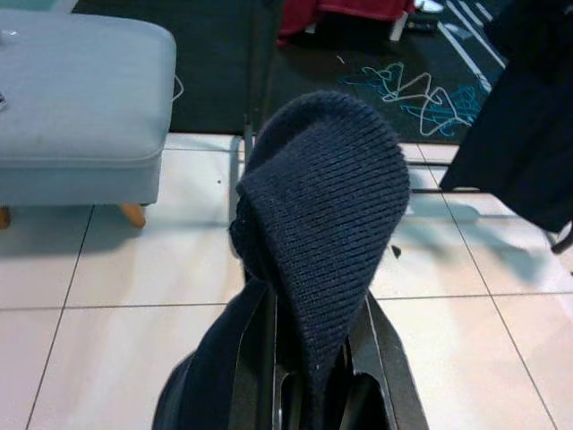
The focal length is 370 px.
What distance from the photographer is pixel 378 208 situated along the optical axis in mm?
72

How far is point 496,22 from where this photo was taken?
823 mm

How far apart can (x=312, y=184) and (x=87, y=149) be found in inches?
29.27

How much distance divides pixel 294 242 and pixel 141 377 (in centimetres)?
87.1

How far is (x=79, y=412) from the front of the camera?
0.744m

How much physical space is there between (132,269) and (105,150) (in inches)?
14.01

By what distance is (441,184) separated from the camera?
1120 millimetres

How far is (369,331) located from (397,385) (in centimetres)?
1.2

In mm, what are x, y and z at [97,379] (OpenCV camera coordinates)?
(-413, 361, 783)

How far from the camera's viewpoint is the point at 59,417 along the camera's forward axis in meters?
0.735

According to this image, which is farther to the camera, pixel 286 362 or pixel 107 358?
pixel 107 358

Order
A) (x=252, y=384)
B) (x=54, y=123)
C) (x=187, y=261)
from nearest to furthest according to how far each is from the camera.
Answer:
(x=252, y=384) → (x=54, y=123) → (x=187, y=261)

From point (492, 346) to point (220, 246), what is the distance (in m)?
0.768

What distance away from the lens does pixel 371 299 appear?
82 millimetres

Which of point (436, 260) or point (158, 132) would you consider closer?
point (158, 132)

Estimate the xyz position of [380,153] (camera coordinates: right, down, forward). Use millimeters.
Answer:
(19, -12, 73)

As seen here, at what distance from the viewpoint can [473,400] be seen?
2.782ft

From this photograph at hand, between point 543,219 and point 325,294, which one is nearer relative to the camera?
point 325,294

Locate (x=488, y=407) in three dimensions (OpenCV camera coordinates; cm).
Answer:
(46.8, 45.5, 84.4)

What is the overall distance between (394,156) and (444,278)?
1090mm

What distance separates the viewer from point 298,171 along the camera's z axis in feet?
0.251

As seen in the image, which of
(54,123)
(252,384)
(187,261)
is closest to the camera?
(252,384)

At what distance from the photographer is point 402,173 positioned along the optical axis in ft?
0.239
